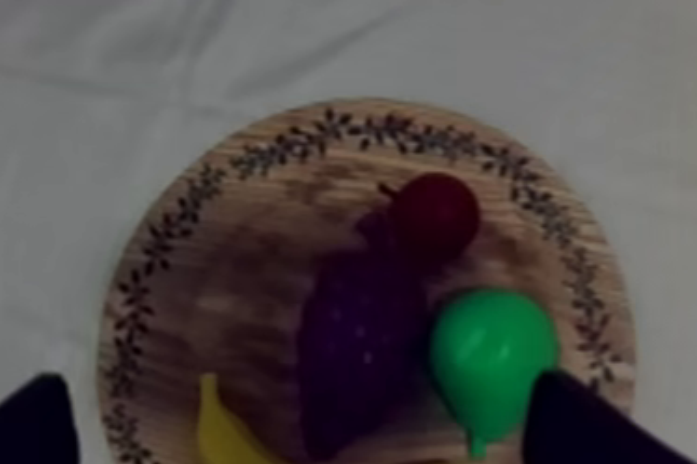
A grasp on the red fruit at (435, 213) requires a jaw opening of about 4.8 centimeters.
The scene depth at the red fruit at (435, 213) is 36.9 centimeters.
